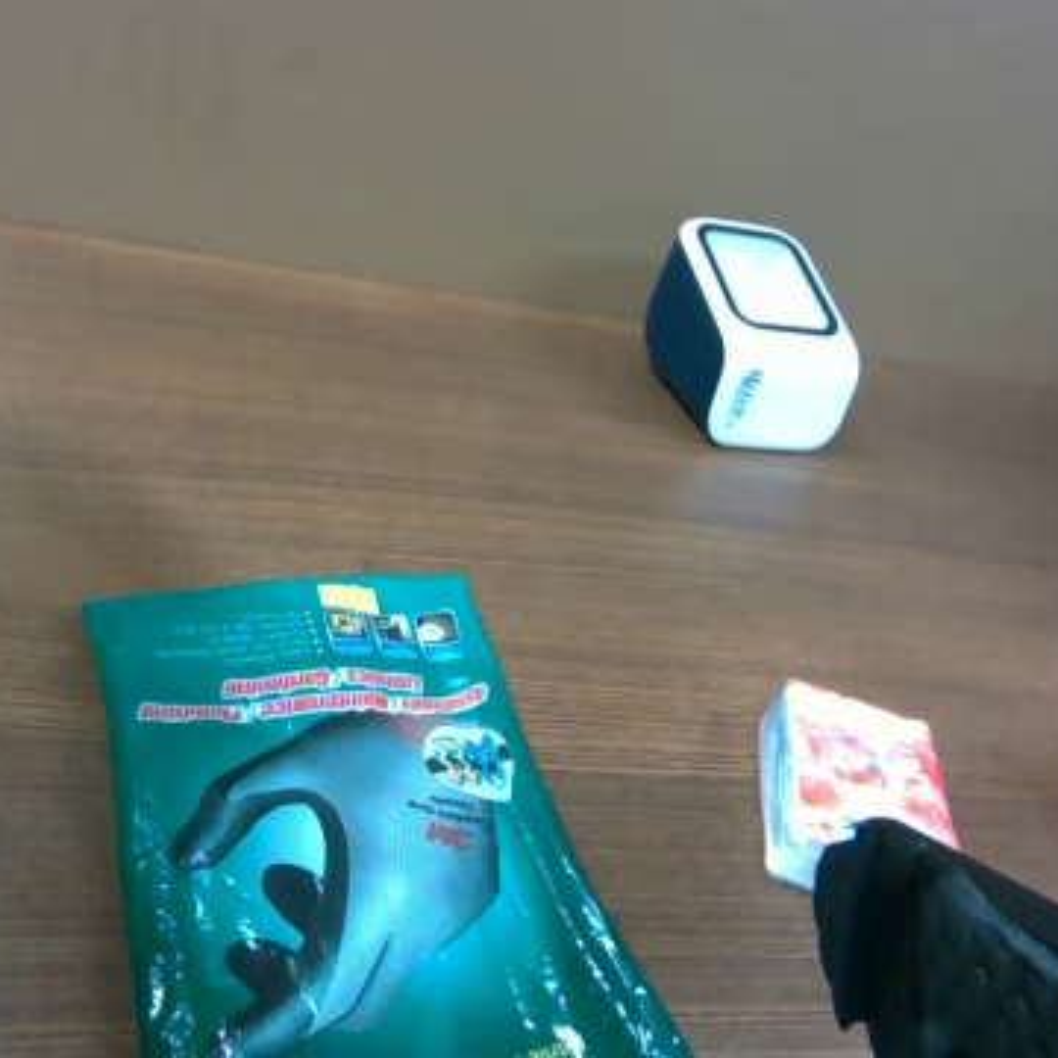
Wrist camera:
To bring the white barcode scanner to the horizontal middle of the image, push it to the left.
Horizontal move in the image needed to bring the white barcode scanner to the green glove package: left.
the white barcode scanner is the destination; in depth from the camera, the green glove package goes farther
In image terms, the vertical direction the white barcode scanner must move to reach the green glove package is down.
